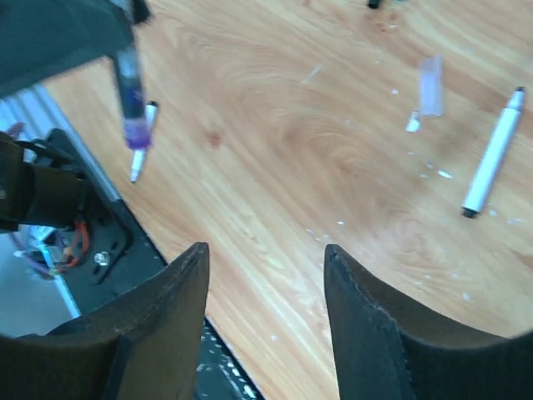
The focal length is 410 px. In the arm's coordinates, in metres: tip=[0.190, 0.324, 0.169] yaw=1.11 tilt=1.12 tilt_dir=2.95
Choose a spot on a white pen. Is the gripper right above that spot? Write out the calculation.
White pen: pixel (480, 187)
Going straight down, the gripper lands at: (369, 263)
Error right in the image ~ 0.074 m
Error up in the image ~ 0.045 m
Image right, in the arm's axes = (cos(yaw), sin(yaw)) = (cos(1.11), sin(1.11)) = (0.445, 0.896)
Image up, in the arm's axes = (-sin(yaw), cos(yaw)) = (-0.896, 0.445)
Move = error right * image right + error up * image up = 0.074 * (0.445, 0.896) + 0.045 * (-0.896, 0.445) = (-0.007, 0.086) m
New position = tip + move = (0.190, 0.324) + (-0.007, 0.086) = (0.183, 0.410) m
Distance to move = sqrt((-0.007)**2 + 0.086**2) = 0.086 m
Lined up (within 0.02 m)? 0.086 >= 0.02, so no
